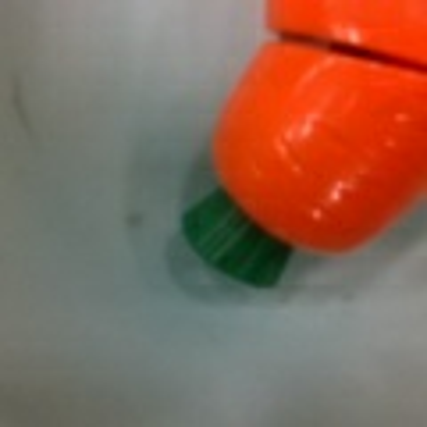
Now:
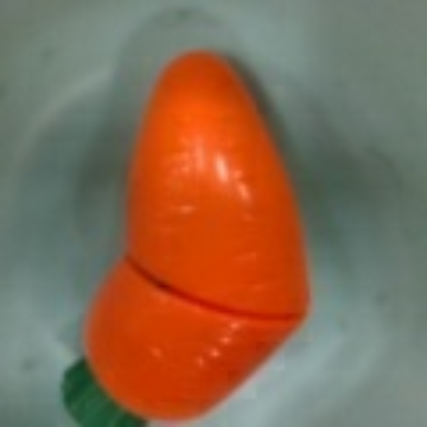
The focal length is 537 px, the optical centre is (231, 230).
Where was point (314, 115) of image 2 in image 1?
out of view
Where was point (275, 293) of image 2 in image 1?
out of view
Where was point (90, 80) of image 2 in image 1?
out of view
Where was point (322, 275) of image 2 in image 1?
out of view
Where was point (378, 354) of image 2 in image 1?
out of view
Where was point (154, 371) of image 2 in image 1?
[319, 170]
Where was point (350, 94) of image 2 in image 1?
out of view
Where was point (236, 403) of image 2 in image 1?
[369, 266]
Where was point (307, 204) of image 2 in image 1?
out of view
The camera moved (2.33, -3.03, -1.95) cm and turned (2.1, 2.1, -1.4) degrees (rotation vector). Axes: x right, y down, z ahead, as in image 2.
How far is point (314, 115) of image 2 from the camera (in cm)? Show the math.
Match in image 1: out of view, so can't triangulate
Depth by eye: about 11.2 cm
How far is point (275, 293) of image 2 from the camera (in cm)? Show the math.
Match in image 1: out of view, so can't triangulate
Depth by eye: about 9.2 cm
